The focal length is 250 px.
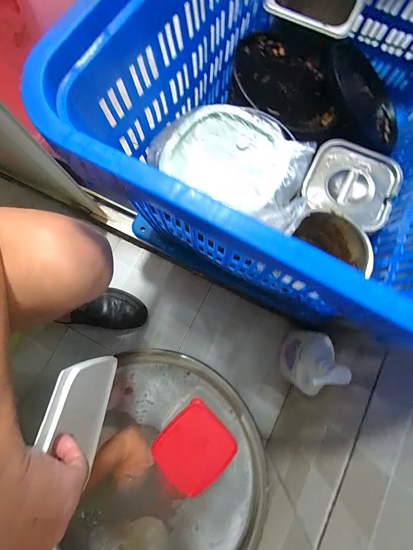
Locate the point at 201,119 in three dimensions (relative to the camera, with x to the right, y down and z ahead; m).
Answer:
(-0.008, -0.236, 0.368)

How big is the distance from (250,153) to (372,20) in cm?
45.7

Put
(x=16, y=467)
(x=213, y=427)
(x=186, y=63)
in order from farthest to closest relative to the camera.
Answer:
(x=213, y=427) → (x=186, y=63) → (x=16, y=467)

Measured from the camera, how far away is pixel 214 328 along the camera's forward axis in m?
0.694

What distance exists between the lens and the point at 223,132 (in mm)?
372

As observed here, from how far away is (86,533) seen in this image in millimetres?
482

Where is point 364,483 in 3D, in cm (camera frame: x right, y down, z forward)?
(19.9, 26.2, 33.4)

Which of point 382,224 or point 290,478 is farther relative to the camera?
point 290,478

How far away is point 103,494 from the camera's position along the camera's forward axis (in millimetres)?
494

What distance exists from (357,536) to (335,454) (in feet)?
0.339

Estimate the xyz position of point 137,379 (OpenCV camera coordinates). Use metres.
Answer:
(-0.149, 0.219, 0.534)

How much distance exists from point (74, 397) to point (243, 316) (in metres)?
0.431

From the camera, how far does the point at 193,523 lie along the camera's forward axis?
49.8 centimetres

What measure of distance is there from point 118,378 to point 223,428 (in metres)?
0.238

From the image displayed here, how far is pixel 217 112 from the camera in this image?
0.375 metres

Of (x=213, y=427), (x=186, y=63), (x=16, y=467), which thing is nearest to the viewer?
(x=16, y=467)

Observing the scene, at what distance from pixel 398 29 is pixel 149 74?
0.546 m

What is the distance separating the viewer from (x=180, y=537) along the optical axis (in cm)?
49.6

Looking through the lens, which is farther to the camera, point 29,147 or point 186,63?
point 29,147

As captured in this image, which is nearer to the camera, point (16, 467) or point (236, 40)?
point (16, 467)

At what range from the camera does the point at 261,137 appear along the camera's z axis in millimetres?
369

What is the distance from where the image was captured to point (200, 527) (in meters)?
0.497

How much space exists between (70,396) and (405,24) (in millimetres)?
932
